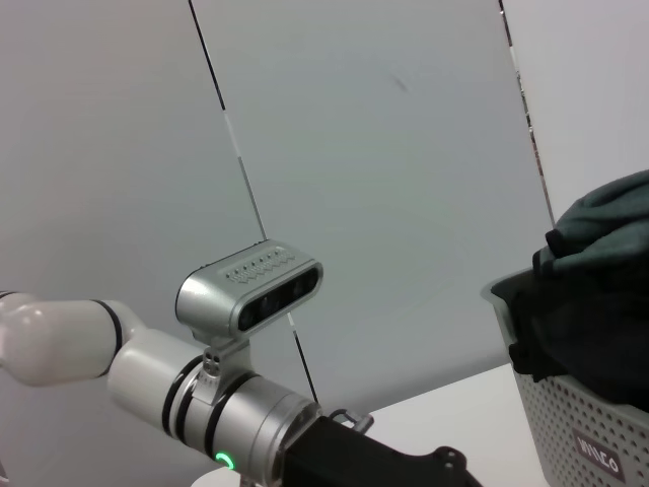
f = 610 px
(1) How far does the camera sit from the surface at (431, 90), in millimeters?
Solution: 817 millimeters
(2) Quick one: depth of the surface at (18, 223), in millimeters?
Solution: 745 millimeters
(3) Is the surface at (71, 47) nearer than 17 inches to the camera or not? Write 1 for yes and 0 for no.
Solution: 0
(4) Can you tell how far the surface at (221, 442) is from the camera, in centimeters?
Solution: 36.5 centimeters
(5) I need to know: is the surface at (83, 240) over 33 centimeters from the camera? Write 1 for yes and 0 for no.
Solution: 1
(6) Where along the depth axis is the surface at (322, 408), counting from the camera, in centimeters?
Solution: 84.4 centimeters
